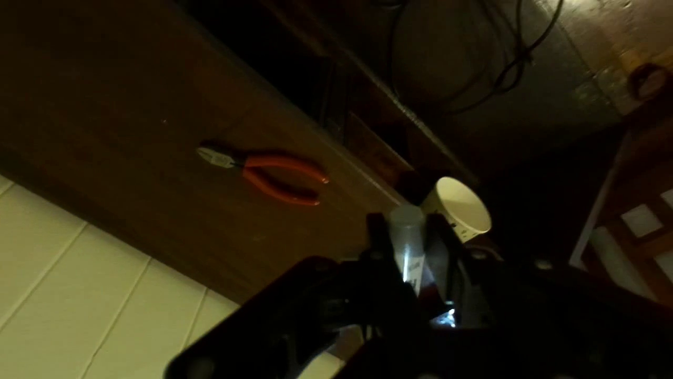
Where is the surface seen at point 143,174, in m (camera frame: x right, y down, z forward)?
(-0.199, -0.018, 0.392)

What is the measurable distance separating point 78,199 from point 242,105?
0.749 ft

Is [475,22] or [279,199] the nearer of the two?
[279,199]

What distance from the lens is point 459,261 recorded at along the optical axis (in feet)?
0.42

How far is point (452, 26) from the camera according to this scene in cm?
53.2

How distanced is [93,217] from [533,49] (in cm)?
60.8

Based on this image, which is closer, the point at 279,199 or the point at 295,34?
the point at 279,199

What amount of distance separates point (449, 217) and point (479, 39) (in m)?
0.26

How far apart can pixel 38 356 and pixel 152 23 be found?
32.0cm

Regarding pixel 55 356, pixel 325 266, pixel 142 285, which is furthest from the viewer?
pixel 142 285

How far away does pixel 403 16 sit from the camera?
1.731 feet

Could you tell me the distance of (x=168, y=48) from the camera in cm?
31.2

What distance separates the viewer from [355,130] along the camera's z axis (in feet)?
1.59

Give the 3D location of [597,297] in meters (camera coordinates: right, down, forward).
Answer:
(0.070, 0.028, 0.105)

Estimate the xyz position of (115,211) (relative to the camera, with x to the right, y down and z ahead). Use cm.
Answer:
(-24.6, 2.1, 42.5)

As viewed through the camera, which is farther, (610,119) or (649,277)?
(649,277)

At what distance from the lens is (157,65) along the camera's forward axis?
1.051 feet

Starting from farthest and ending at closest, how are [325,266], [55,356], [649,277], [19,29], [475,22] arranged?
[649,277]
[475,22]
[55,356]
[19,29]
[325,266]

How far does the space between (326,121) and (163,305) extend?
29.7 centimetres

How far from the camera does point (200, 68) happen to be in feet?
1.05

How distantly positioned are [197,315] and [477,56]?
0.52 meters

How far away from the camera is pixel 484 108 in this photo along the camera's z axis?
60.8 centimetres

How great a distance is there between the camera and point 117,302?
0.43 meters
